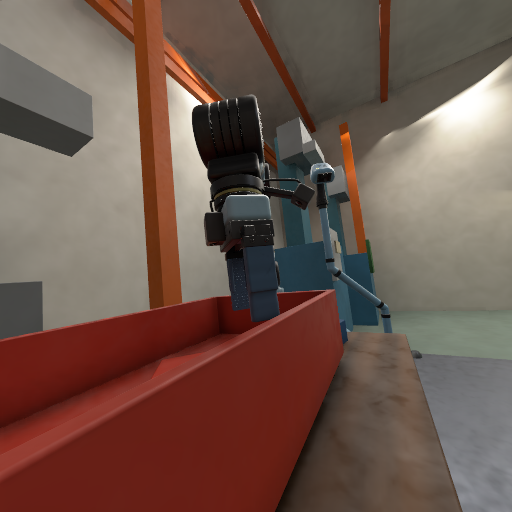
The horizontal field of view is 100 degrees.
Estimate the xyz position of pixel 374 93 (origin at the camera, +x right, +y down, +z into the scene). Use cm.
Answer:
(249.5, -342.2, 452.3)

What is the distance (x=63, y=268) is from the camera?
1.687 metres

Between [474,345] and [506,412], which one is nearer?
[506,412]

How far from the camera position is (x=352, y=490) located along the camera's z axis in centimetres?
15.2

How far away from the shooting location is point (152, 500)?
0.241ft

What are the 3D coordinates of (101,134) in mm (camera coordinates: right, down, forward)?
(-1492, -1173, 2074)

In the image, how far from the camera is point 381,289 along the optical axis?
449.5 cm

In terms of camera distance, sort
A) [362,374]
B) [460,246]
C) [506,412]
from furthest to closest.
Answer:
[460,246], [506,412], [362,374]

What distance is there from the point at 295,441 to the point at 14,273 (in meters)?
2.112

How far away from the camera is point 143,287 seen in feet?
7.285

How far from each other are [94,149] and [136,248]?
0.978 metres

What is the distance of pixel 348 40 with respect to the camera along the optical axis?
3408 millimetres

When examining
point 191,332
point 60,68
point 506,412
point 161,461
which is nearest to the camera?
point 161,461

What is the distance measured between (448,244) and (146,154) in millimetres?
5023

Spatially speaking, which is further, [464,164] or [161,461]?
[464,164]

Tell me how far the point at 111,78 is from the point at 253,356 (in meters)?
3.215

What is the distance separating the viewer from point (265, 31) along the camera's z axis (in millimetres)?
2981

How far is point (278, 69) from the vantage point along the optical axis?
355.5 cm

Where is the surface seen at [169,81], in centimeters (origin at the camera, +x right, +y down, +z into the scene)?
(-118.3, -238.7, 293.9)

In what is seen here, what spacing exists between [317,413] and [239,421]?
166mm

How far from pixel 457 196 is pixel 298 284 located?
3626mm

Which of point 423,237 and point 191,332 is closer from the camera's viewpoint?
point 191,332

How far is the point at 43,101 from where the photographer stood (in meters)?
0.601
